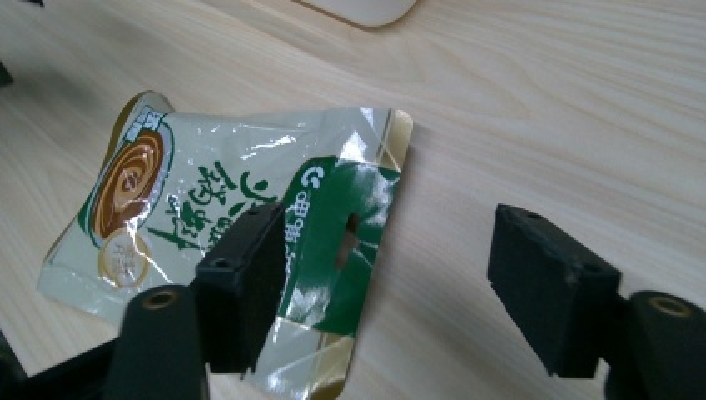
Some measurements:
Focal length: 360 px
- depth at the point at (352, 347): 14.1 cm
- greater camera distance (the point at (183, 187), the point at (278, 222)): The point at (183, 187)
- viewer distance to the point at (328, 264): 14.9 cm
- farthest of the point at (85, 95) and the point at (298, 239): The point at (85, 95)
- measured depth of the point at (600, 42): 17.4 cm
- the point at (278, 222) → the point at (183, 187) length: 10.8 cm
